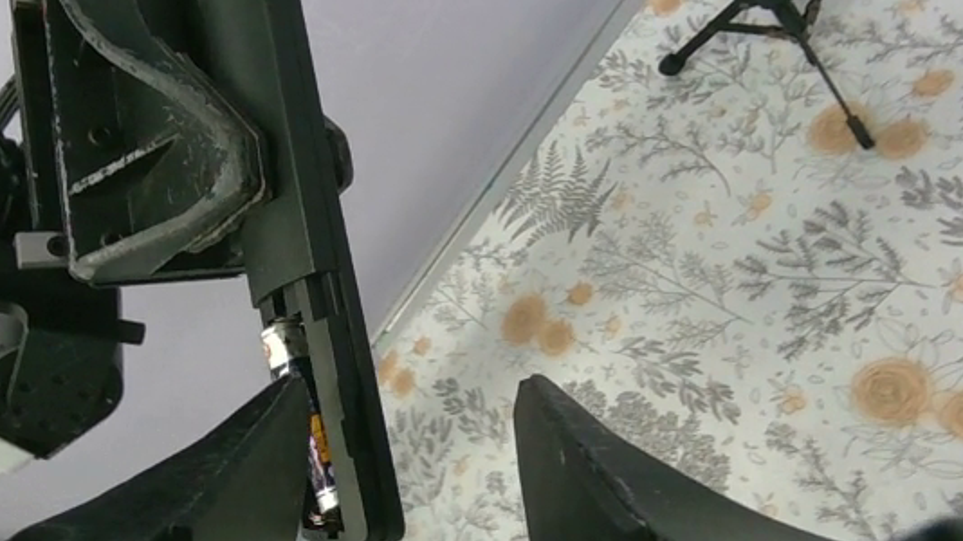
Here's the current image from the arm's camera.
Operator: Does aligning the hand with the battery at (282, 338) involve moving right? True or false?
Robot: False
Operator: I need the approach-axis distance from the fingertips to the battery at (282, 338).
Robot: 0.8 in in the pointing direction.
